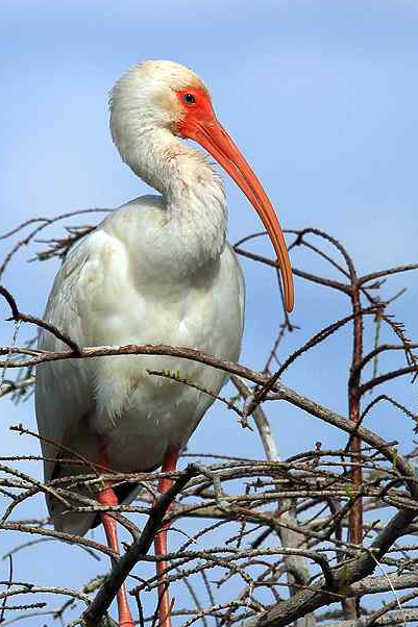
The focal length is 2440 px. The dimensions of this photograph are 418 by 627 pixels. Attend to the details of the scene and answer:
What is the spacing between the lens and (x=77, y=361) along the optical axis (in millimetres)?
12848

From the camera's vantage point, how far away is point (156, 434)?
13283 millimetres

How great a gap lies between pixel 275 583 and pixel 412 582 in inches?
28.3

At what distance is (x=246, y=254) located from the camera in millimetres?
14498

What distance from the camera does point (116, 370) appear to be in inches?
494

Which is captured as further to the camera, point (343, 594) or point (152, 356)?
point (152, 356)

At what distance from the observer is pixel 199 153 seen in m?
13.3

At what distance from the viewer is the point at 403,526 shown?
8.09m

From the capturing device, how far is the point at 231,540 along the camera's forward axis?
796cm

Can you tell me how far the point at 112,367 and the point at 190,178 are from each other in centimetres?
110

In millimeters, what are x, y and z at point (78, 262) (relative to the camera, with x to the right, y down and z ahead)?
(-685, -266, 12826)

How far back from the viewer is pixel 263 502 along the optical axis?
911cm

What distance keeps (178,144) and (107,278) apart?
3.85ft

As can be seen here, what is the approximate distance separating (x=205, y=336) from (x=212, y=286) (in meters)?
0.32

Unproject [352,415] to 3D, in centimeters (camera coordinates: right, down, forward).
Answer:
(70, 49, 1176)

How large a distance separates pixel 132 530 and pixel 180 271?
3321mm

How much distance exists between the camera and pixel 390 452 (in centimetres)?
770

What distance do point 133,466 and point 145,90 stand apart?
2.18m

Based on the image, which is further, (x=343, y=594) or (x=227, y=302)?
(x=227, y=302)

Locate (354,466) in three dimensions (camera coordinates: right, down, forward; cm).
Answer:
(46, 48, 760)

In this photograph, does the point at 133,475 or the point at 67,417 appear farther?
the point at 67,417

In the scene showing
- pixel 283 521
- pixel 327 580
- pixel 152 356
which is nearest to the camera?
pixel 283 521

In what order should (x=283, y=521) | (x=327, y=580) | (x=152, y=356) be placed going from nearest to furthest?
(x=283, y=521), (x=327, y=580), (x=152, y=356)
